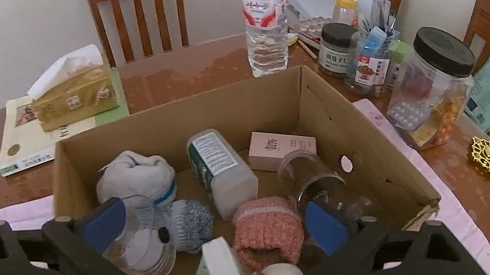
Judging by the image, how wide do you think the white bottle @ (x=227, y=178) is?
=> 4.9 cm.
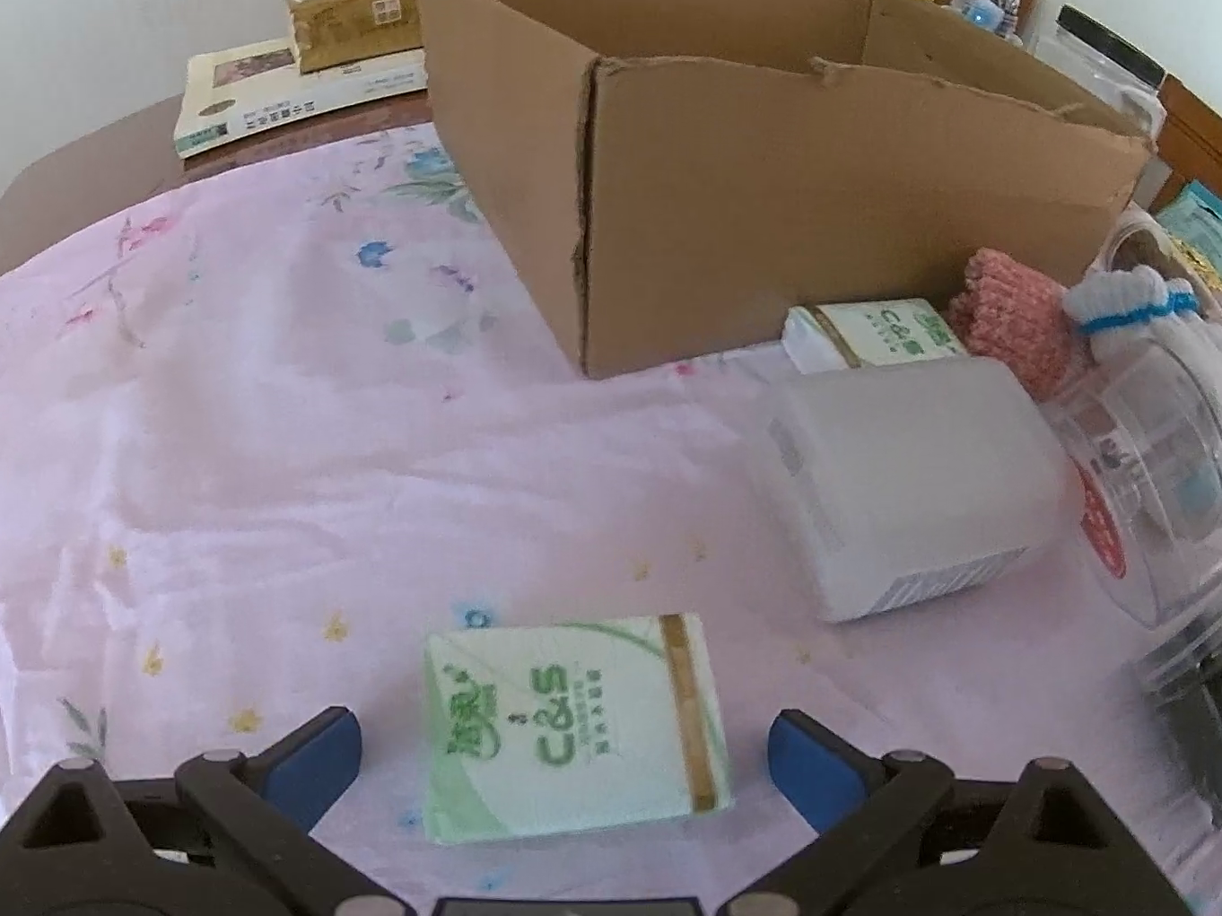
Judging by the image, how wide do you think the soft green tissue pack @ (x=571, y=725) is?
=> 6.1 cm.
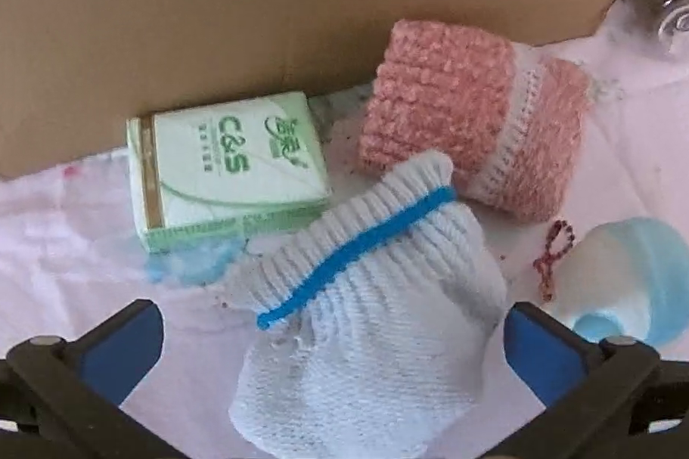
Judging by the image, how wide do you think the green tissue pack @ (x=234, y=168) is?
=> 6.3 cm.
